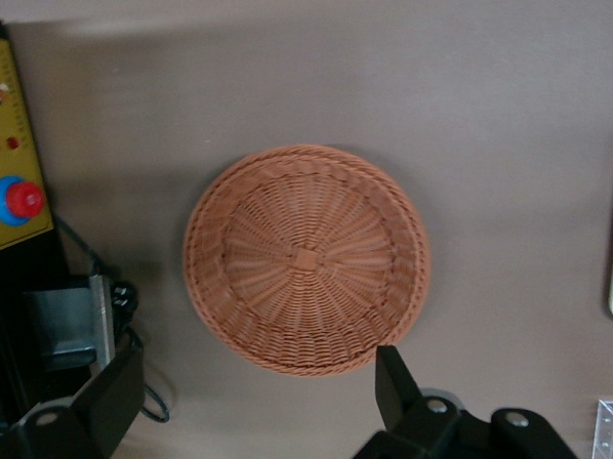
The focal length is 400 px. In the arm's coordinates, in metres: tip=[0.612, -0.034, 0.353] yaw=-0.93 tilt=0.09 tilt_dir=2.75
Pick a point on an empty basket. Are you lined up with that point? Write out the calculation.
Empty basket: pixel (308, 258)
Going straight down, the gripper lands at: (323, 203)
Error right in the picture ≈ -0.021 m
Error up in the picture ≈ -0.074 m
Picture right, in the arm's axes = (cos(yaw), sin(yaw)) = (cos(-0.93), sin(-0.93)) = (0.598, -0.802)
Picture up, in the arm's axes = (-sin(yaw), cos(yaw)) = (0.802, 0.598)
Move = error right × picture right + error up × picture up = -0.021 × (0.598, -0.802) + (-0.074) × (0.802, 0.598) = (-0.072, -0.027) m
Goal = tip + move = (0.612, -0.034) + (-0.072, -0.027) = (0.540, -0.061) m
Length of the move = √((-0.072)² + (-0.027)²) = 0.077 m
Lined up (within 0.02 m)? 0.077 ≥ 0.02, so no
